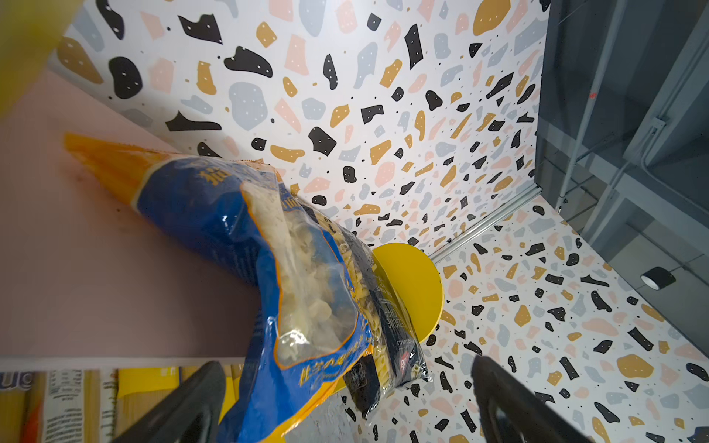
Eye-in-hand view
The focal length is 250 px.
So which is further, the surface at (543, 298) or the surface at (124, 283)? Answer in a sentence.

The surface at (543, 298) is further away.

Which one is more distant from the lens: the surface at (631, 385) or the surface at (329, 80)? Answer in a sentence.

The surface at (631, 385) is farther.

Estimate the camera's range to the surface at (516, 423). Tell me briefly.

About 0.068 m from the camera.

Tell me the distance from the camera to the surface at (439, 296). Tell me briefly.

About 0.433 m from the camera.

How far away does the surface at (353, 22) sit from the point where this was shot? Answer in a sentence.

The depth is 0.315 m.

